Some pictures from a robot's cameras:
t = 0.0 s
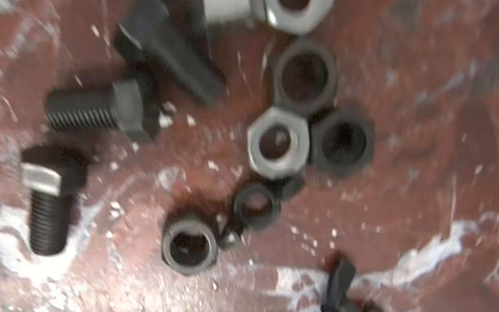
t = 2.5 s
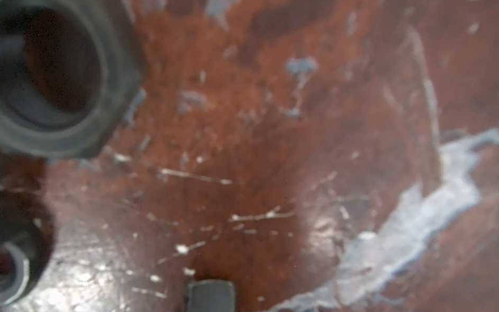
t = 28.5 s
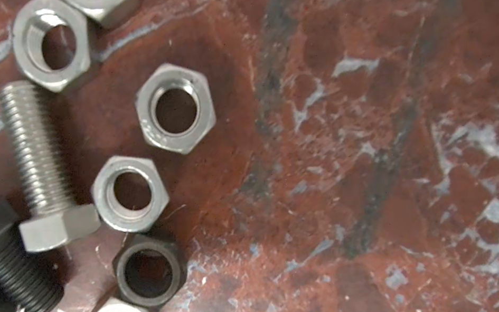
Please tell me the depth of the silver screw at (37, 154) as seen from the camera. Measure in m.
Around 0.107 meters.
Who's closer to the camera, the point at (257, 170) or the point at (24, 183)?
the point at (24, 183)
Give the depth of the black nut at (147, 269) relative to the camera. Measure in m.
Close to 0.127 meters.
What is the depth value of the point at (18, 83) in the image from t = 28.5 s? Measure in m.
Around 0.107 meters.
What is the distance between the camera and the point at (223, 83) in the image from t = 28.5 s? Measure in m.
Around 0.127 meters.
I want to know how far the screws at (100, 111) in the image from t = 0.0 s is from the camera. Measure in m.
The camera is 0.125 meters from the screws at (100, 111) in the image from t = 0.0 s.
